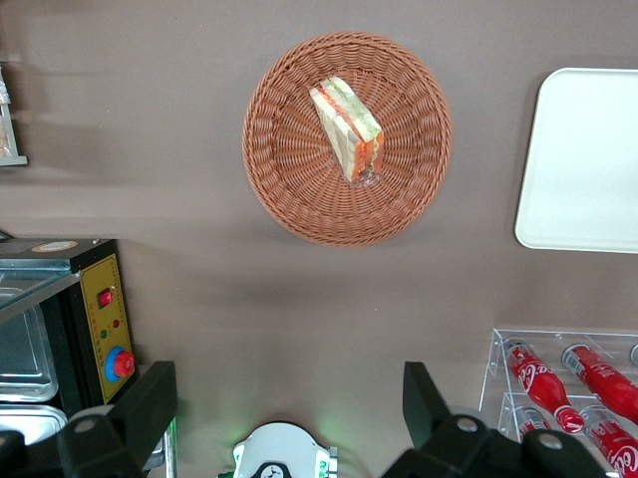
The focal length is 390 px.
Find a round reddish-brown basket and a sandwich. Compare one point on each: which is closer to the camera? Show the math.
Round reddish-brown basket: pixel (290, 169), depth ≈ 59.7 cm
Sandwich: pixel (348, 128), depth ≈ 48.4 cm
Depths: 48.4 < 59.7
Closer to the camera: sandwich
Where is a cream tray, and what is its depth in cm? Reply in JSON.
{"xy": [588, 160], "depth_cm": 58.1}
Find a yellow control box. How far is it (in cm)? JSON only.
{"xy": [111, 319], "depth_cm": 63.8}
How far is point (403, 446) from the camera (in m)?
0.744
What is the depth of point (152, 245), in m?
0.660
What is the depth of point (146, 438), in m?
0.122
